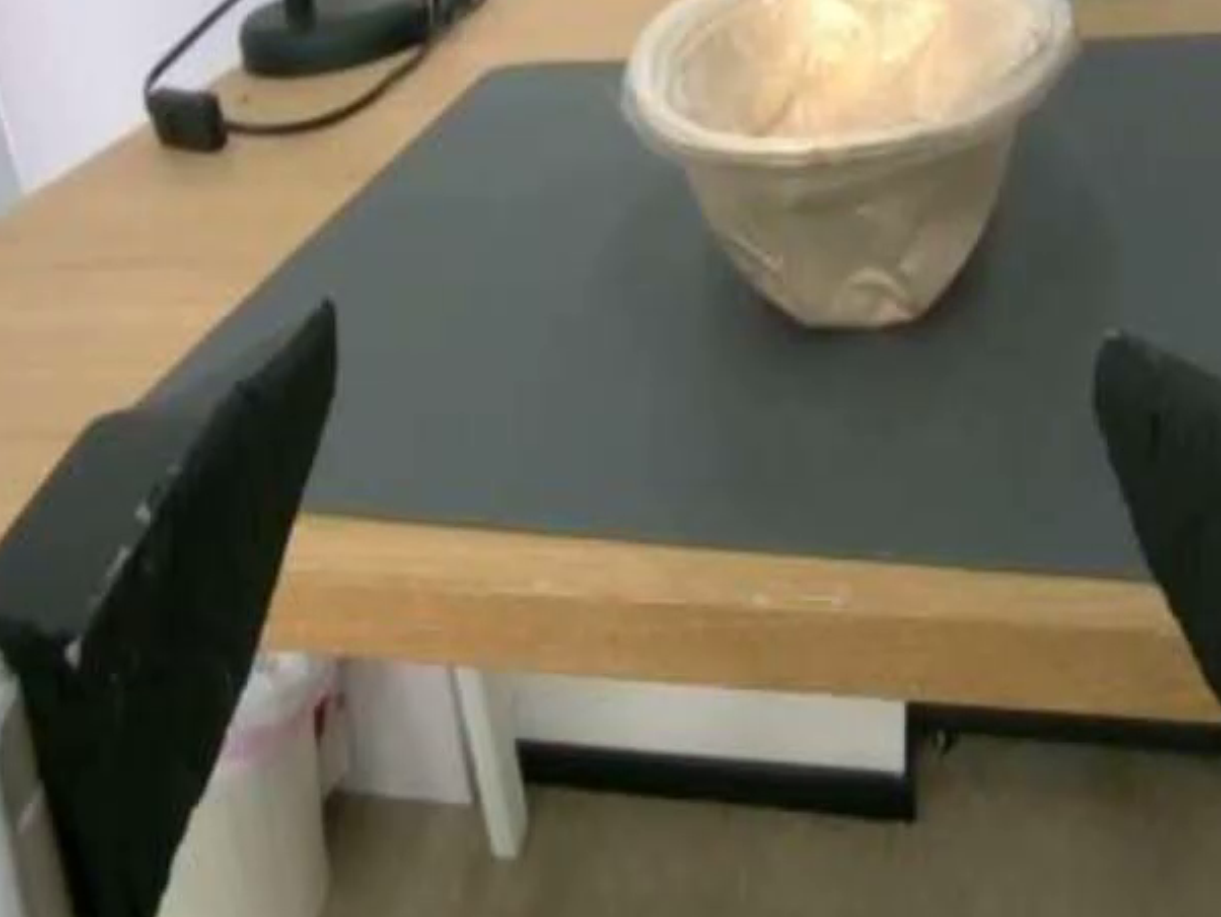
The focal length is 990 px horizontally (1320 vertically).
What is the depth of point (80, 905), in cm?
7.9
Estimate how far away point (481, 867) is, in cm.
123.4
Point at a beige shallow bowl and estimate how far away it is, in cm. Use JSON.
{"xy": [871, 175], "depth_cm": 27.2}
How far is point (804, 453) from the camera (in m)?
0.297
